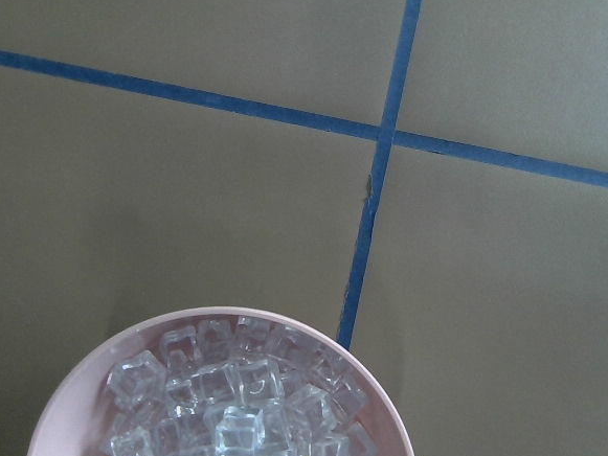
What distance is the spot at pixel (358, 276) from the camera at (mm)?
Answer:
339 millimeters
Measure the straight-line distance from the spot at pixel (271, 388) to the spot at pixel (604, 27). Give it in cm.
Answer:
32.8 centimeters
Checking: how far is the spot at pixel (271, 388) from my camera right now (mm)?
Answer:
281 millimeters
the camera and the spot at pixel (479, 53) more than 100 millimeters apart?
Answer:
yes
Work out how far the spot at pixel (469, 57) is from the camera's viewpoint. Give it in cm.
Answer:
33.3 centimeters
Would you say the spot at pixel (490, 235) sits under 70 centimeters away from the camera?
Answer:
yes
